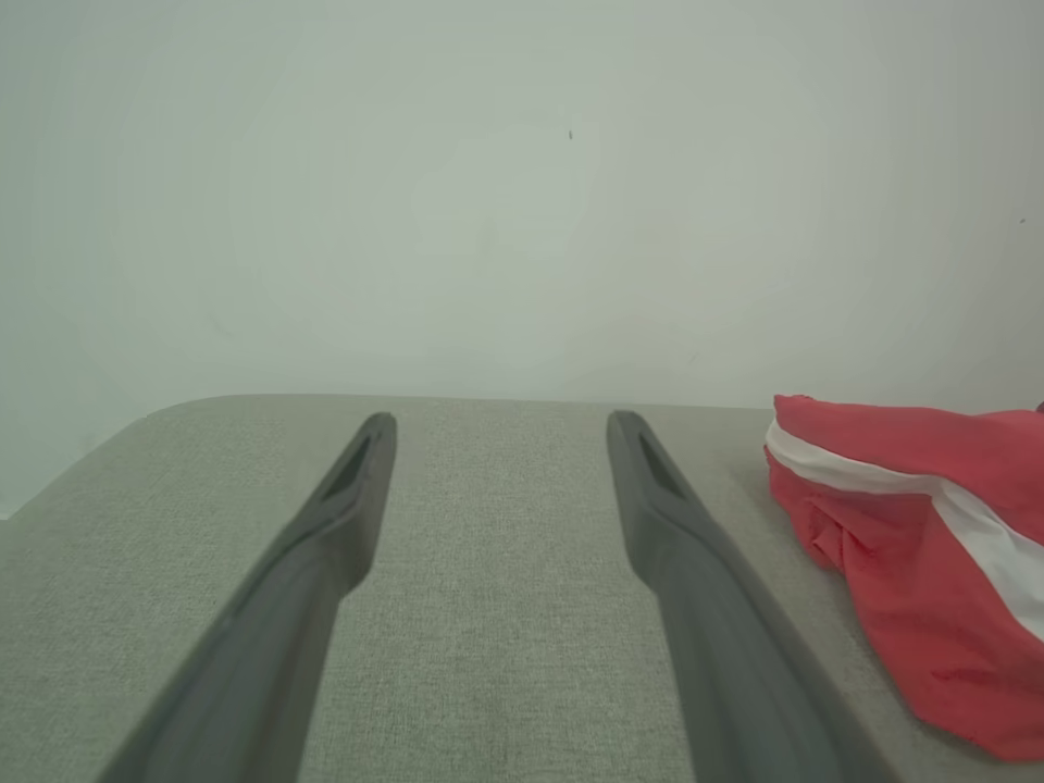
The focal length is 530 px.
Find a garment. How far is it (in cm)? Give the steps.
Location: (973, 555)
Edge pixels: (953, 734), (974, 415)
Apparent size = sqrt((974 - 953)^2 + (734 - 415)^2) = 320 px
Physical size ≈ 14.1 cm
Depth = focal length * physical size / apparent size = 530 * 14.1 / 320 = 23.4 cm
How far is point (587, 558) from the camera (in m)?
0.300
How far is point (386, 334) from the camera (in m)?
0.641
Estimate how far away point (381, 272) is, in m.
0.612
